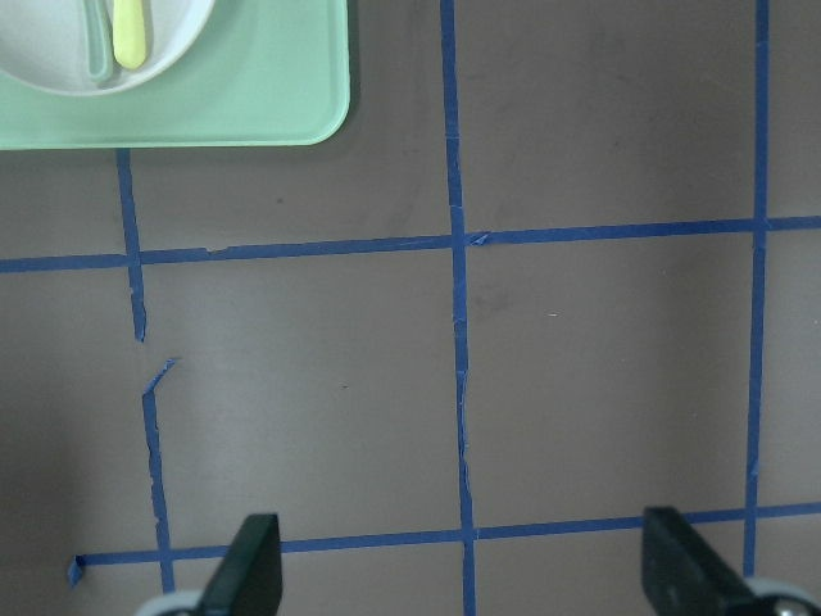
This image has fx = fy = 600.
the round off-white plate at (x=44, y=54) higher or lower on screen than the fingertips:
higher
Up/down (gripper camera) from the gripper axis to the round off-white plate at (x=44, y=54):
up
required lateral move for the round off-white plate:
left
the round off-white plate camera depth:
42.0 centimeters
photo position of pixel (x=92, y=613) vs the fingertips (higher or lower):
lower
